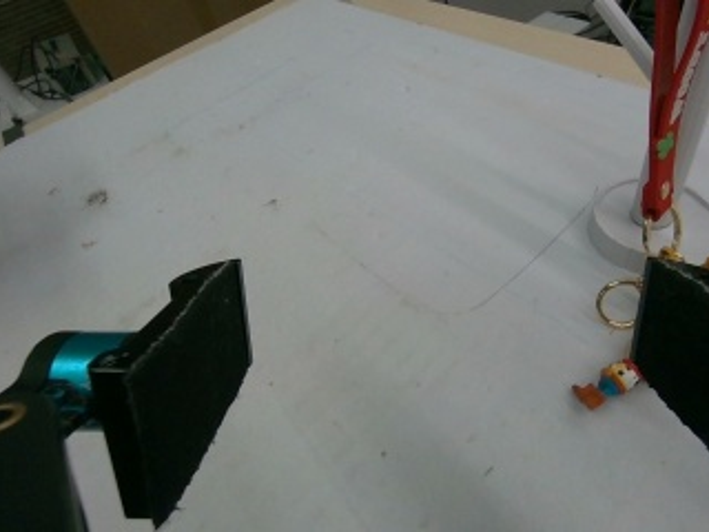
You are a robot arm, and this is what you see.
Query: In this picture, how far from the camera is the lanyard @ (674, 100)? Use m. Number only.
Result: 0.164
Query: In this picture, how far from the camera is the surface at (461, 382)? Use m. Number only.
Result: 0.216
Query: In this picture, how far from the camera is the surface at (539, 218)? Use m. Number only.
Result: 0.269
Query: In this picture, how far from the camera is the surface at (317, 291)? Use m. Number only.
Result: 0.274
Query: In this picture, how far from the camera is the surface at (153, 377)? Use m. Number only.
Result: 0.070
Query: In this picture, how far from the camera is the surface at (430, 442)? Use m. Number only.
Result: 0.202
